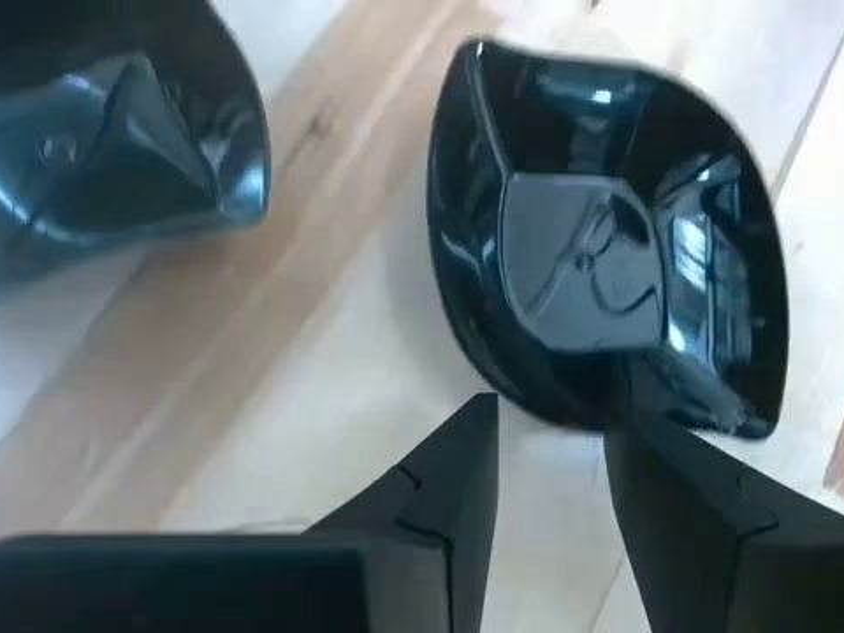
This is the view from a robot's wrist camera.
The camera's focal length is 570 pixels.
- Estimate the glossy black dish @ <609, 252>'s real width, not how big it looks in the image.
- Approximately 8.0 centimeters.
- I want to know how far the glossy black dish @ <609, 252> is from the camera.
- Approximately 12.0 centimeters.
